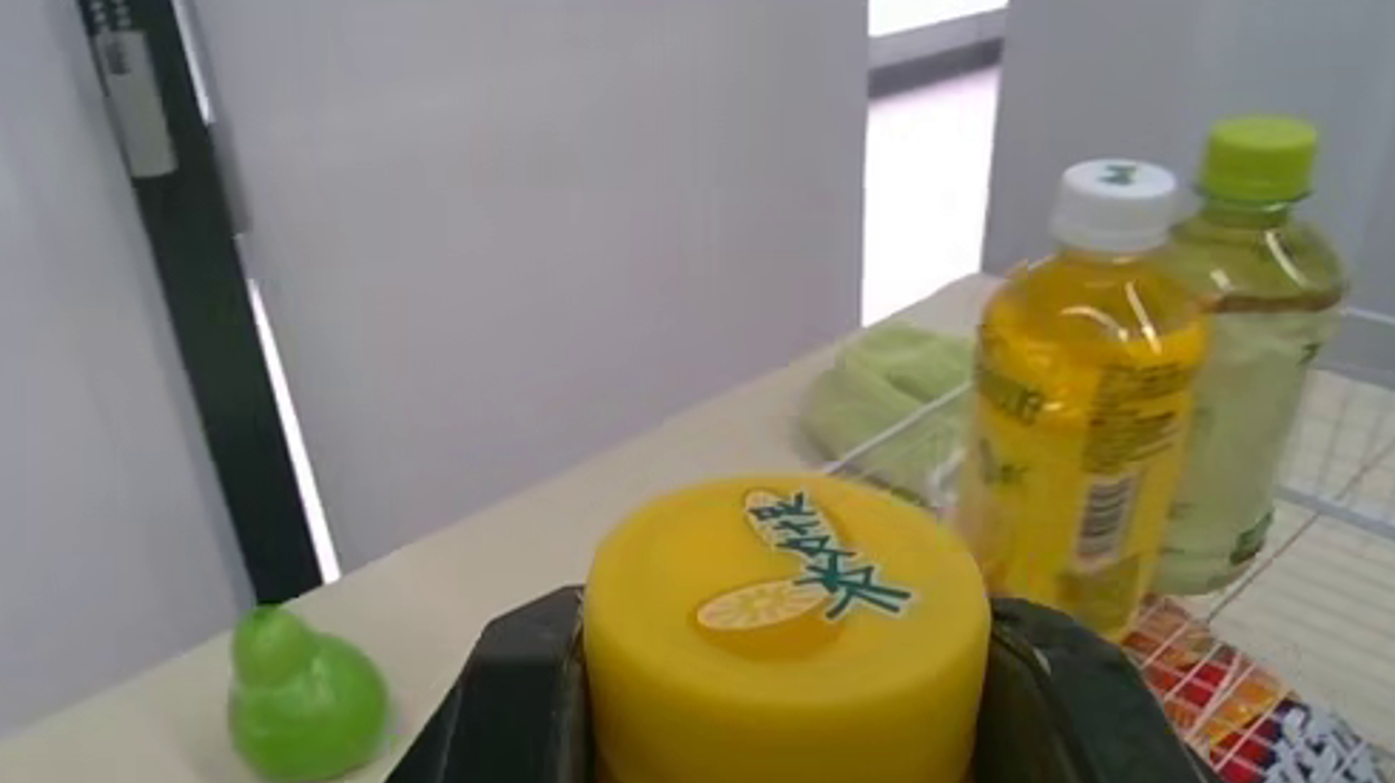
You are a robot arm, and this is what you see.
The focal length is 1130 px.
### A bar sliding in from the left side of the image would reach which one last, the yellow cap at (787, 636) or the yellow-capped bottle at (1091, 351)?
The yellow-capped bottle.

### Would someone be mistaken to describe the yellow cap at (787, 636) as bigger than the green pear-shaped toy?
Yes.

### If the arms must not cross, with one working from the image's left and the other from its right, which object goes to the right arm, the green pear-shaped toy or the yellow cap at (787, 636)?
The yellow cap.

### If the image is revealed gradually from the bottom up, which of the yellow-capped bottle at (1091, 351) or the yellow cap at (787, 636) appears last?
The yellow-capped bottle.

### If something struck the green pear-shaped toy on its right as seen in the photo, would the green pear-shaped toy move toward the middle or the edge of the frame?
The edge.

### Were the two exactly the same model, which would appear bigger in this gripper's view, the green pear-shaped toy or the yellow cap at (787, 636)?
The yellow cap.

